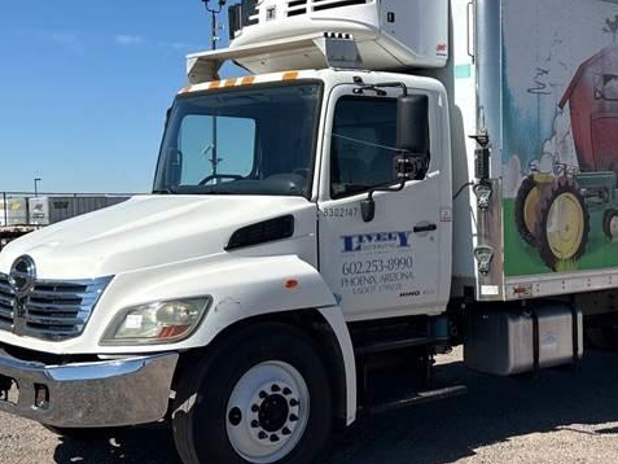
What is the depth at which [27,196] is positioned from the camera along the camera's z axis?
98.4 ft

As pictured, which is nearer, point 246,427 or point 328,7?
point 246,427

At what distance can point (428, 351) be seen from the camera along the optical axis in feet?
23.2

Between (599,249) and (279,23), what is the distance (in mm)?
3171

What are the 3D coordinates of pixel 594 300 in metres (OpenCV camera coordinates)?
(2.55, 0.61, 8.42)

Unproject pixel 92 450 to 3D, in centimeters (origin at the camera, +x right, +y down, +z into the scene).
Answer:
(-152, 154, 702)

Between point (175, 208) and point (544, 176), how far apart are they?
281cm

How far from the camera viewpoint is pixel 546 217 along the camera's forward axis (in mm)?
7273

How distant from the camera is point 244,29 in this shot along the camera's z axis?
7663 mm

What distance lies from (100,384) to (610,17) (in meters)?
5.08

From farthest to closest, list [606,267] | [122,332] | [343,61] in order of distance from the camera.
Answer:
1. [606,267]
2. [343,61]
3. [122,332]

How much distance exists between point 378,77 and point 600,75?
2263 mm

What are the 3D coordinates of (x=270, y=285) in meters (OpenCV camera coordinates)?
(-0.23, 0.32, 5.80)

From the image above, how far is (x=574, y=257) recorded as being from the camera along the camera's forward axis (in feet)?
24.6

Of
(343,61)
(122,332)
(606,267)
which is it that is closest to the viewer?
(122,332)

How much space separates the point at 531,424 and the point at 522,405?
2.26 feet

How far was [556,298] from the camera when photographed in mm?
7816

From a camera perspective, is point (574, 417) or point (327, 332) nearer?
point (327, 332)

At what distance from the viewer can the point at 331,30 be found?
6.86 m

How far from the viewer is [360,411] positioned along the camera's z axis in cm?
660

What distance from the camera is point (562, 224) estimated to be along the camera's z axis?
740 centimetres

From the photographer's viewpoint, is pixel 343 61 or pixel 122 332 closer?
pixel 122 332

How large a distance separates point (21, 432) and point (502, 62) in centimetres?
463
